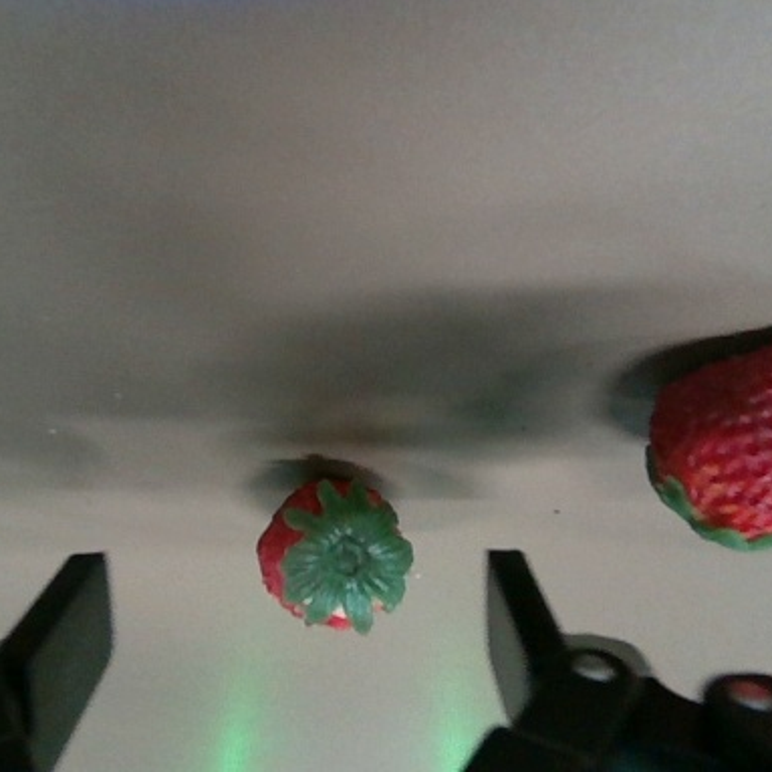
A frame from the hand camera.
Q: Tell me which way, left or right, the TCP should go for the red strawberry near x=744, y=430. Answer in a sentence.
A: Compared with the jaws, the red strawberry near x=744, y=430 is off to the right.
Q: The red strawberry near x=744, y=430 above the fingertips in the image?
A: Yes.
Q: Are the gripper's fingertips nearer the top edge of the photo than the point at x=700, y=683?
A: Yes.
